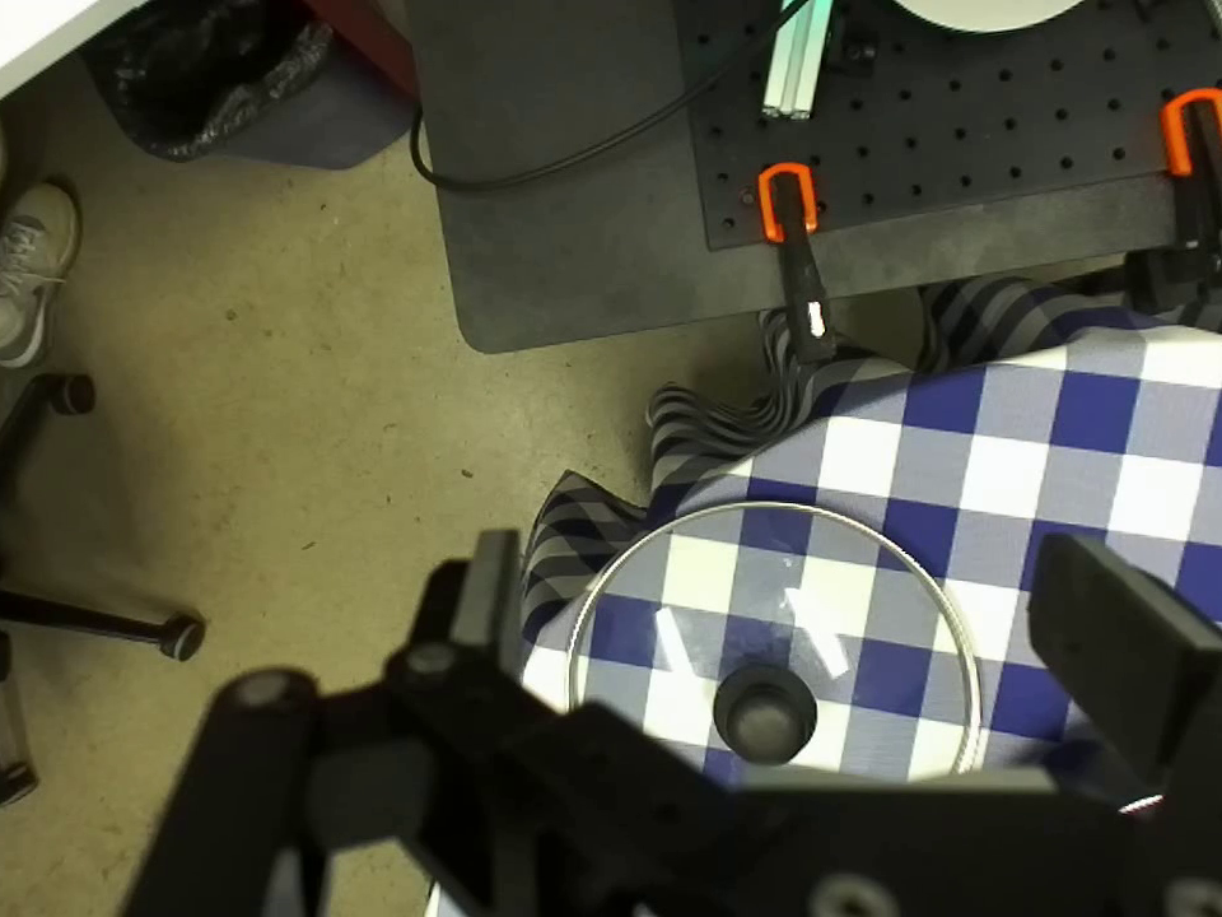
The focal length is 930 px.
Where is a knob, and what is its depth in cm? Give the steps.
Pixel: (765, 713)
Opposite edges: (728, 676), (801, 749)
Size in pixels = √((801 − 728)² + (749 − 676)²) = 103 px
True size ≈ 6.2 cm
Distance from the camera = focal length × true size ÷ size in pixels = 930 × 6.2 ÷ 103 = 56.0 cm
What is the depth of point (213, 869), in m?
0.083
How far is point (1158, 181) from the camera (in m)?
0.517
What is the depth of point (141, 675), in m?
1.667
